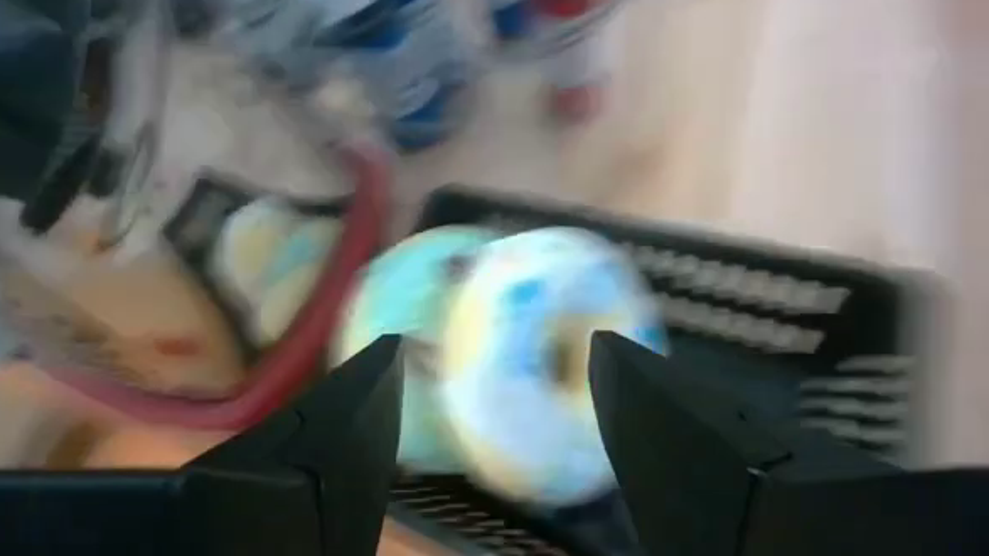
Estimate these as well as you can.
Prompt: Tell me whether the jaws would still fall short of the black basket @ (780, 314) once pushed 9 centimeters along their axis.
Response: no

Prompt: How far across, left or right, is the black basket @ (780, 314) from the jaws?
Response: right by 9.9 centimeters

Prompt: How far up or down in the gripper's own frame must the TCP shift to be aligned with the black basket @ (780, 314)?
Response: down by 2.4 centimeters

